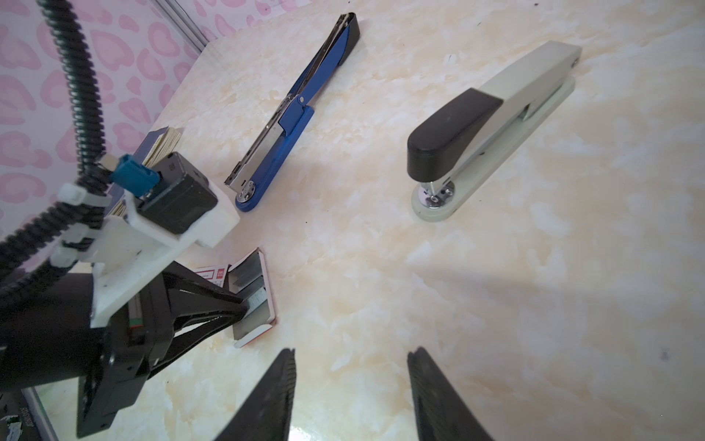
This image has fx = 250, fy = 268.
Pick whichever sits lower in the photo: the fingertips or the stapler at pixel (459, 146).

In the photo, the fingertips appear lower than the stapler at pixel (459, 146).

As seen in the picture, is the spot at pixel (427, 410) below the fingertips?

Yes.

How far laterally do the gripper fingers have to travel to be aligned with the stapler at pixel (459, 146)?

Centering the tool tip on the stapler at pixel (459, 146) calls for a sideways translation of 2.7 in to the right.

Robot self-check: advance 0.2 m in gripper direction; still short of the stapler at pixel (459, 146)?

no

